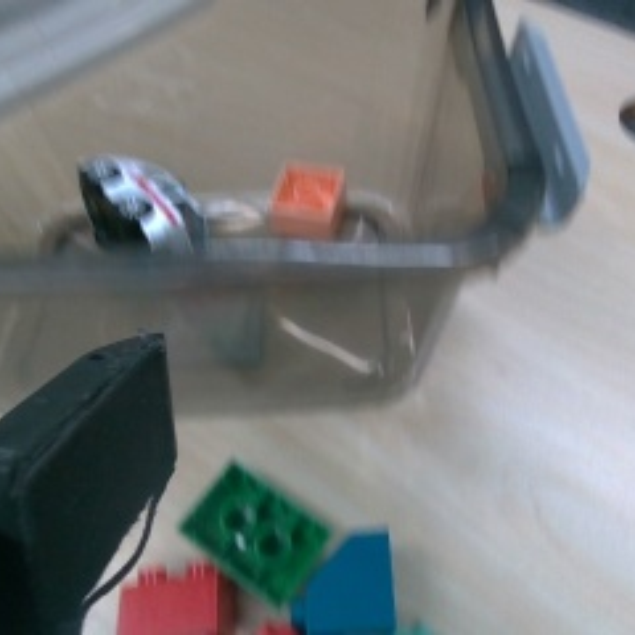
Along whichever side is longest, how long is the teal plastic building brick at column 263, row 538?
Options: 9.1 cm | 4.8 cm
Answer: 4.8 cm
